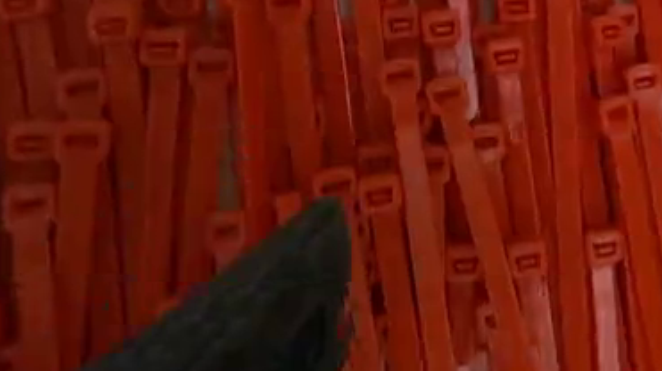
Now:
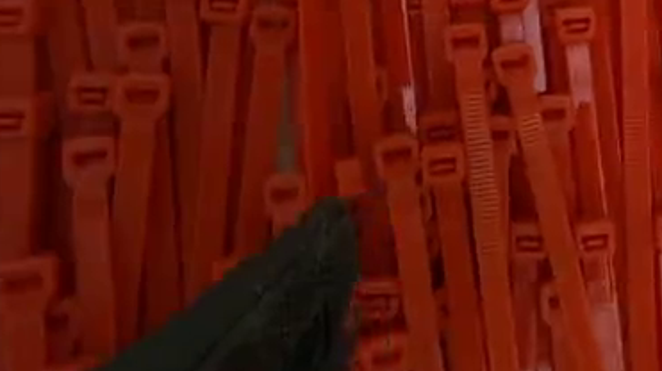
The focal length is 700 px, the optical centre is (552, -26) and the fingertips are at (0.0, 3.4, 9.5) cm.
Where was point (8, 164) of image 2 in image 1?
out of view
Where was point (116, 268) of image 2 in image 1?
[59, 313]
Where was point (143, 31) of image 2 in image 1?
[82, 78]
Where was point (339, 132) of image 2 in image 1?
[279, 169]
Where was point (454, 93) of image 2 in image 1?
[390, 126]
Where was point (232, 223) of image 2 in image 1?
[175, 263]
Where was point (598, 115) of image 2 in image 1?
[529, 141]
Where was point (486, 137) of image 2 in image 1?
[422, 166]
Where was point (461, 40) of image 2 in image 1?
[396, 74]
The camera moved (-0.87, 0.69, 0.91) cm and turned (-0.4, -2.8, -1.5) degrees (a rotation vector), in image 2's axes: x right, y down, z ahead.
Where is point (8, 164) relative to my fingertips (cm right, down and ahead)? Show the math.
In image 1: out of view, so can't triangulate
Depth by eye: about 13.0 cm
Right of the camera: about -10.3 cm
Down from the camera: about 3.6 cm
Offset = (right, down, depth) - fingertips = (-10.3, 3.6, 13.0) - (0.0, 3.4, 9.5) = (-10.3, 0.2, 3.5) cm
Is that point where the fingertips would close? no
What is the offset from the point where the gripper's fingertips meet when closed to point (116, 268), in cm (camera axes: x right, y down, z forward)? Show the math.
In image 1: (59, 313)
Lens distortion: small
With the camera's turn undone = (59, 313) rotated by (0.4, 2.8, 1.5) degrees = (102, 284)
Disparity in y = 284 - 268 = 16 px
Pixels from centre = 284 - (-26) = 310 px
Depth = (focal length * move down - pixels from centre * move ahead) / disparity = (700 * 0.69 - 310 * 0.91) / 16 = (483 - 282.1) / 16 = 200.9 / 16 = 12.6 cm
Right of the camera: about -8.0 cm
Down from the camera: about 5.4 cm
Offset = (right, down, depth) - fingertips = (-8.0, 5.4, 12.6) - (0.0, 3.4, 9.5) = (-8.0, 2.0, 3.1) cm
Is that point where the fingertips would close? no
